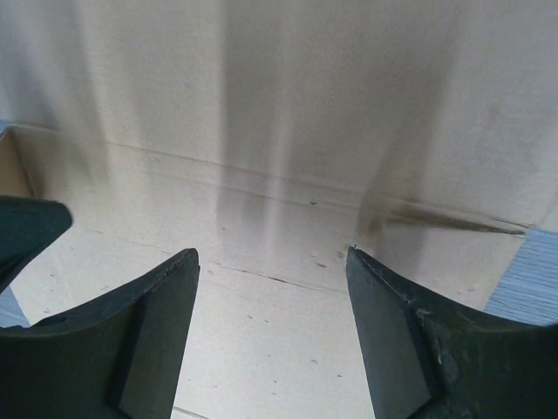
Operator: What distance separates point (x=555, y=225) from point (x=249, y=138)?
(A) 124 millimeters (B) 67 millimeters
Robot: (A) 124 millimeters
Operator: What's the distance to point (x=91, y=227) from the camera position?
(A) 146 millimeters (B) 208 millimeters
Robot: (B) 208 millimeters
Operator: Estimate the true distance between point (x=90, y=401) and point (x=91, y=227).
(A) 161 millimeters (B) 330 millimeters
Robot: (A) 161 millimeters
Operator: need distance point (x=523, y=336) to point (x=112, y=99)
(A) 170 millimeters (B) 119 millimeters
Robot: (A) 170 millimeters
